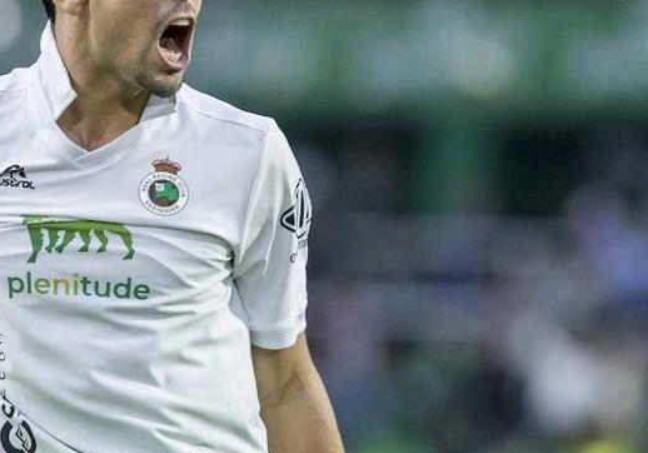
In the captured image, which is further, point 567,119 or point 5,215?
point 567,119

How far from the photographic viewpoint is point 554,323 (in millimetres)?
40979

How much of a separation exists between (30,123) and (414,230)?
34.7 meters

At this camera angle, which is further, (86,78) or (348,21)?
(348,21)

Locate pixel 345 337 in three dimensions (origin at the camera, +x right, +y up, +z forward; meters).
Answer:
(0.17, -0.85, 42.31)

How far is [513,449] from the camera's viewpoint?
132 ft

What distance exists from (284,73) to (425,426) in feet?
18.6

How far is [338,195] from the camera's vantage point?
156ft

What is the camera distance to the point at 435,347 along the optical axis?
41719 millimetres

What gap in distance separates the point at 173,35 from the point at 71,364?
2.02 ft

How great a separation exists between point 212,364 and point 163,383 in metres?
0.15

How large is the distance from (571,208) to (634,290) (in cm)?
453

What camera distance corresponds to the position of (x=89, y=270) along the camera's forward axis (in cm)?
957

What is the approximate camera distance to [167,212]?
31.6ft

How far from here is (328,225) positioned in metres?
44.4

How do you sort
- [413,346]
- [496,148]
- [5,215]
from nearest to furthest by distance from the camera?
[5,215]
[413,346]
[496,148]

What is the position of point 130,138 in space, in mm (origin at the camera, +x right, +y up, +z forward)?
(-342, 156, 9727)

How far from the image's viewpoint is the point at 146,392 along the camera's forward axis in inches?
376

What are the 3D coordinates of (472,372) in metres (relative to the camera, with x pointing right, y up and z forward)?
(1.10, -1.09, 40.91)

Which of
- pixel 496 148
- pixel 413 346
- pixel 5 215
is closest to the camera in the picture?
pixel 5 215

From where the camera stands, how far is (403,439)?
4071 centimetres

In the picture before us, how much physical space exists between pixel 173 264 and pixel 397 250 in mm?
33950
